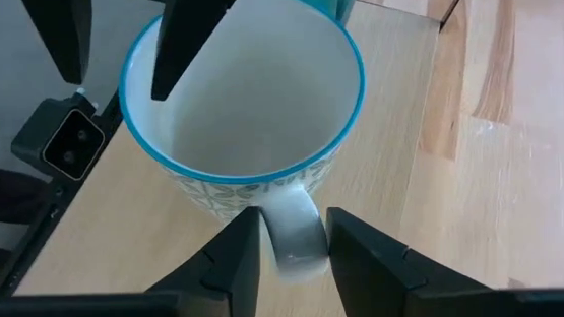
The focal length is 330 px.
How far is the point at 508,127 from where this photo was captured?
0.944 feet

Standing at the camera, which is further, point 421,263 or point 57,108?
point 57,108

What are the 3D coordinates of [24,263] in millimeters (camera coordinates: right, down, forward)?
(-183, 75, 226)

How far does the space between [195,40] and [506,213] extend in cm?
26.7

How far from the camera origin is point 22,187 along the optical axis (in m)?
0.881

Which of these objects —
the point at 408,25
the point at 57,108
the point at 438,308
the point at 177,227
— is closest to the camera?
the point at 438,308

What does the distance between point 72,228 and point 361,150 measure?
0.189 meters

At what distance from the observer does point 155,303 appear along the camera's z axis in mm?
34

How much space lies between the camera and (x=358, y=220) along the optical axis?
0.315ft

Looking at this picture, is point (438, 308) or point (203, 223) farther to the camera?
point (203, 223)

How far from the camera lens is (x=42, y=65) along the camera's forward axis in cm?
132.3

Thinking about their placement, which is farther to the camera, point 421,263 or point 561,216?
point 561,216

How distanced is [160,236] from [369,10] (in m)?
0.240

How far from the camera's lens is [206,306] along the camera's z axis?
39mm

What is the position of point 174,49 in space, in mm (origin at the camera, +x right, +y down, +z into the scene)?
(-27, -28, 83)

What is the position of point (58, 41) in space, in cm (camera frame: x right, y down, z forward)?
(-5.3, -2.8, 7.6)

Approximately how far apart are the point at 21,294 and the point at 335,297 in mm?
182

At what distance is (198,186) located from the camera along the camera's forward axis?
10.7 centimetres

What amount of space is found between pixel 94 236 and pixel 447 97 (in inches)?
11.77

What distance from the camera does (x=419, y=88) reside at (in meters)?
0.249

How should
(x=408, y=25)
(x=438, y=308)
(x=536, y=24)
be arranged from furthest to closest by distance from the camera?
(x=536, y=24) → (x=408, y=25) → (x=438, y=308)

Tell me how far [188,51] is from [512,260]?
263mm

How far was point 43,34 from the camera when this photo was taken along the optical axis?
0.243ft
